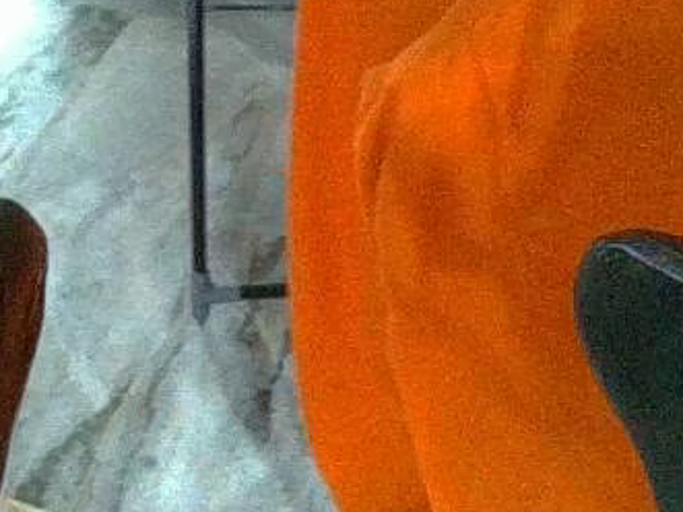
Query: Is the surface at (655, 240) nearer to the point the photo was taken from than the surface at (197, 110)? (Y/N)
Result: Y
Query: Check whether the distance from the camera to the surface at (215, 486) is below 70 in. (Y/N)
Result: Y
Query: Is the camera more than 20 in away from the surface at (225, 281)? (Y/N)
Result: Y
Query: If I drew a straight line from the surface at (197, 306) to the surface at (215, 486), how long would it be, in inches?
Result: About 8.3 in, straight-line.
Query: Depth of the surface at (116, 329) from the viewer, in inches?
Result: I'd say 36.5 in.
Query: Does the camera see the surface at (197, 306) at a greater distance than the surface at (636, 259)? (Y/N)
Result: Y
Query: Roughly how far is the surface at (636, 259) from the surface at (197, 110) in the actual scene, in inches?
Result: It's about 30.5 in.
